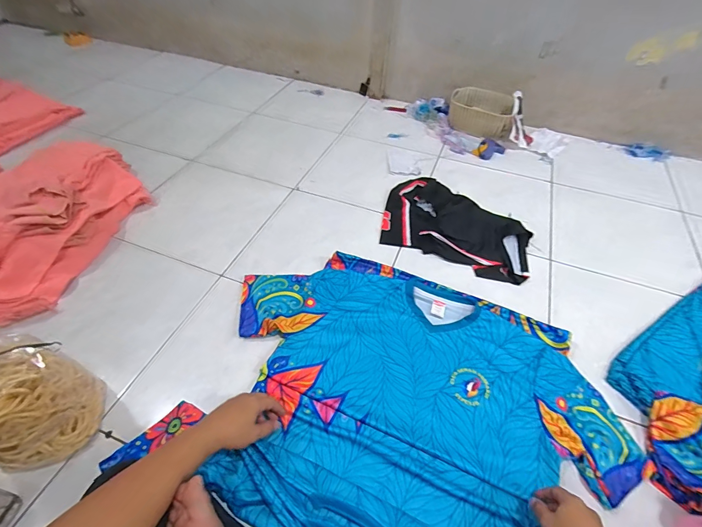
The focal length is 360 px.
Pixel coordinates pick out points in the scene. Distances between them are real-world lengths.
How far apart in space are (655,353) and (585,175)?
753mm

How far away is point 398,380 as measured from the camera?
737mm

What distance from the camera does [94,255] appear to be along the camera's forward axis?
0.938 m

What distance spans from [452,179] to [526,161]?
354 mm

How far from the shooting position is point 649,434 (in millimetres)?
675

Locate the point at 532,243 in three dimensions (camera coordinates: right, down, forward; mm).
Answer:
(520, -56, 1024)

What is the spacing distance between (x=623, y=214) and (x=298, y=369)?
115.0 centimetres

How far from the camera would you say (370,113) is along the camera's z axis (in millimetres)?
1584

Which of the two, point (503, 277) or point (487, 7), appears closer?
point (503, 277)

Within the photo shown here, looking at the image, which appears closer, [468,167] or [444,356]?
[444,356]

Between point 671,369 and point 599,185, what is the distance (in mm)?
741

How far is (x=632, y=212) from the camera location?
117.6cm

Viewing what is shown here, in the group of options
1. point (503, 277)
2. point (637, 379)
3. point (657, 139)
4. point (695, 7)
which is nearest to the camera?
point (637, 379)

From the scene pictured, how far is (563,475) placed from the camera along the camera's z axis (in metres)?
0.644

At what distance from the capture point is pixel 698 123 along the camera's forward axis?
1361 mm

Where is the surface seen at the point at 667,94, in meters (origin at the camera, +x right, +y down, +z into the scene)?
(1.179, -0.629, 1.326)

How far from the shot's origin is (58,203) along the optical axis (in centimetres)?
85.0

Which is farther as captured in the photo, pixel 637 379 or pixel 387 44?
pixel 387 44

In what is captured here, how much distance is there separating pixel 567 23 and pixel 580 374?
1272 millimetres

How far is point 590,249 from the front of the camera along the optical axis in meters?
1.029

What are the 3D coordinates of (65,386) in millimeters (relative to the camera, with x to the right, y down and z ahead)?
(-464, 200, 579)

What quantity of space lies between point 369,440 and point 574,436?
382 mm

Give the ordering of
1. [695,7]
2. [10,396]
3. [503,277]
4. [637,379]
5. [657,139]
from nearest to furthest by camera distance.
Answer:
[10,396]
[637,379]
[503,277]
[695,7]
[657,139]
